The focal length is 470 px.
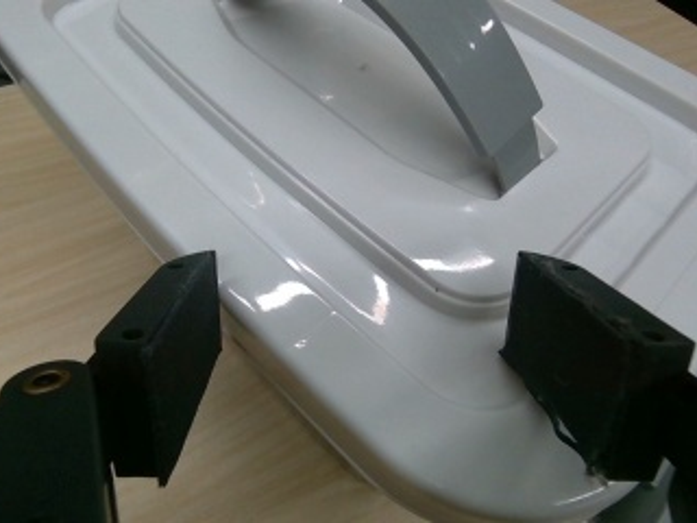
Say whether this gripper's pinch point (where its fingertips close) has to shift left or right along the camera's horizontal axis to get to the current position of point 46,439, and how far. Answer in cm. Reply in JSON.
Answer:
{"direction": "left", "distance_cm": 3.9}

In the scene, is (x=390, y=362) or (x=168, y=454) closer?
(x=168, y=454)

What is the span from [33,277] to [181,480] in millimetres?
136

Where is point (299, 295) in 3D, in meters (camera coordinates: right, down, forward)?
(-0.012, 0.008, 0.112)

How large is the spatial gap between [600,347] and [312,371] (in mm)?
52

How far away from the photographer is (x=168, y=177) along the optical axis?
13.8 centimetres

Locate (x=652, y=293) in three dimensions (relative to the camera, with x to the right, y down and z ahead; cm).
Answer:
(8.6, 0.9, 13.7)

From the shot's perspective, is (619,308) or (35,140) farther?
(35,140)

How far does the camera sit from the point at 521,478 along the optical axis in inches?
3.50

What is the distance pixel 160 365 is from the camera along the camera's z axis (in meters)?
0.07

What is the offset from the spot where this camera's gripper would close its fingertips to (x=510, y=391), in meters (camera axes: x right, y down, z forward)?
(0.030, 0.020, -0.013)

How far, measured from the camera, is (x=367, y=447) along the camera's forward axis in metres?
0.09

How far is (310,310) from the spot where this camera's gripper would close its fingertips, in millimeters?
14

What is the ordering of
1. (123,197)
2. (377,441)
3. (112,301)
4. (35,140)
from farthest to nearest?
(35,140), (112,301), (123,197), (377,441)

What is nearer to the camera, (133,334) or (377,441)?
(133,334)

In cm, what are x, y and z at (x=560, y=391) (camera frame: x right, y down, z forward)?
(3.8, 2.3, 8.6)

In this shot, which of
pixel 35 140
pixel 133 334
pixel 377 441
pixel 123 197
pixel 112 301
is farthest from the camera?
pixel 35 140

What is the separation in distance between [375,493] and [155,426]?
0.16 m

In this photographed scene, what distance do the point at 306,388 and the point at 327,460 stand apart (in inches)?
5.12

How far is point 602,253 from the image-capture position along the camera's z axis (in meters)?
0.15

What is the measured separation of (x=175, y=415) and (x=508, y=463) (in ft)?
0.20

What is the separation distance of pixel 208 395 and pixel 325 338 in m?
0.14

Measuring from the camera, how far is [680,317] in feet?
0.42

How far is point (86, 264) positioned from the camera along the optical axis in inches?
9.85

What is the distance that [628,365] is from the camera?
0.07 meters

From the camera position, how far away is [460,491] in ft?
0.28

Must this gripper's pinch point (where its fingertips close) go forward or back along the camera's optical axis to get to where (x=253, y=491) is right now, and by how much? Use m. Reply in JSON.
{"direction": "forward", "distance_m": 0.086}
